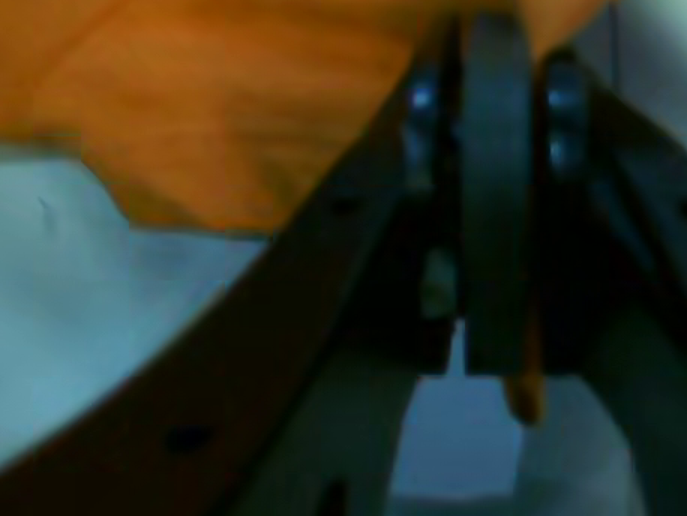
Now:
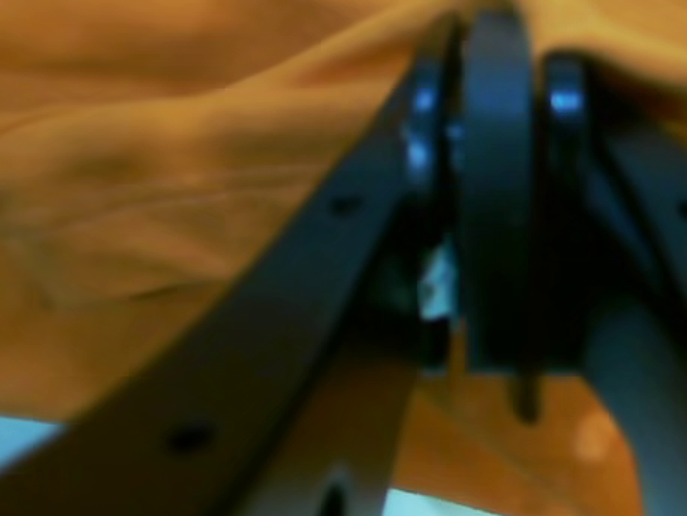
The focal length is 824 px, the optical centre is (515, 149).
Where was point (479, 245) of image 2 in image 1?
on the gripper
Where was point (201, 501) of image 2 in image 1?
on the gripper
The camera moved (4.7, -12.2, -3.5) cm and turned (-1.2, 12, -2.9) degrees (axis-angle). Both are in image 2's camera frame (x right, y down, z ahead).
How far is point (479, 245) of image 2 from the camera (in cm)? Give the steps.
Match in image 1: it moves with the camera, so can't triangulate
Depth by eye ~ 9.3 cm
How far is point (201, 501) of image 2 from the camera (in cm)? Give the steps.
Match in image 1: it moves with the camera, so can't triangulate
Depth by eye ~ 5.2 cm
